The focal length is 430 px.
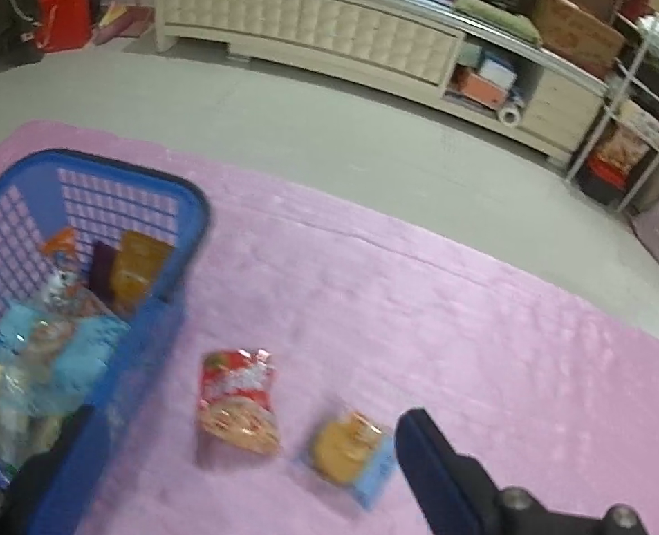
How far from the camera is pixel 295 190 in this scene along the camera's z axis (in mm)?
460

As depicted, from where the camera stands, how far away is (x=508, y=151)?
1450 millimetres

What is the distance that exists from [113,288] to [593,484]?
484 mm

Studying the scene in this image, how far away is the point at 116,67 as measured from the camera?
1297mm

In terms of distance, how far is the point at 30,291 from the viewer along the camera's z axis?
284mm

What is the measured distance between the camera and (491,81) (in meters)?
1.295

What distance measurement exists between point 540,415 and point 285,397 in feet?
0.816

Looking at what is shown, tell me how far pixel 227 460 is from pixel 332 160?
1007 millimetres

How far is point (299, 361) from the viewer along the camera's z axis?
0.337 meters

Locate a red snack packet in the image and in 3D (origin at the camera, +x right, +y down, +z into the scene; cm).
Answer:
(240, 403), at (-6.4, 10.0, 29.3)

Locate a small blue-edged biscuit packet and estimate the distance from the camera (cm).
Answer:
(350, 455), 28.4 cm

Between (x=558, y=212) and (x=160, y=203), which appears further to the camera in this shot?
(x=558, y=212)

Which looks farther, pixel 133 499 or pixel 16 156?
pixel 16 156

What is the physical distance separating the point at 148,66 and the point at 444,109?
1.080 metres

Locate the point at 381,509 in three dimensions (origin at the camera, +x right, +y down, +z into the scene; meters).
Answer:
(0.046, 0.180, 0.281)

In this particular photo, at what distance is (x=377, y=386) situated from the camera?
33.9 centimetres

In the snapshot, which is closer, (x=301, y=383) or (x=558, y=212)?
(x=301, y=383)

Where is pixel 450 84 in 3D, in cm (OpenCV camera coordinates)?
(45.6, -65.7, 138.6)

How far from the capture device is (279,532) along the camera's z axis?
25.9 centimetres

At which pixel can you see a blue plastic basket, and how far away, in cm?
(140, 189), 26.3 cm
